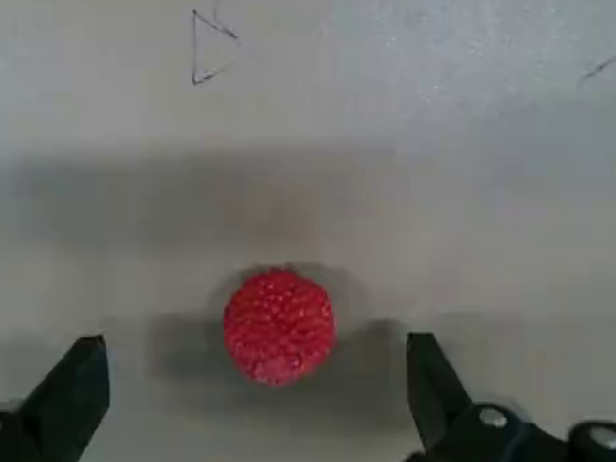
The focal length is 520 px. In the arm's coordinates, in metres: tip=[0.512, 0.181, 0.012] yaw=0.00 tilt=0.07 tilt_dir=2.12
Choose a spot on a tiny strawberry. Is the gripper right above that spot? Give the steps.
Tiny strawberry: pixel (279, 324)
Where the gripper would land: (261, 338)
Error right in the picture ~ 0.006 m
Error up in the picture ~ 0.009 m
Picture right, in the arm's axes = (cos(yaw), sin(yaw)) = (cos(0.00), sin(0.00)) = (1.000, 0.000)
Picture up, in the arm's axes = (-sin(yaw), cos(yaw)) = (0.000, 1.000)
Move = error right * picture right + error up * picture up = 0.006 * (1.000, 0.000) + 0.009 * (0.000, 1.000) = (0.006, 0.009) m
Goal = tip + move = (0.512, 0.181) + (0.006, 0.009) = (0.518, 0.190) m
Distance to move = sqrt(0.006**2 + 0.009**2) = 0.011 m
Lined up (within 0.02 m)? 0.011 < 0.02, so yes
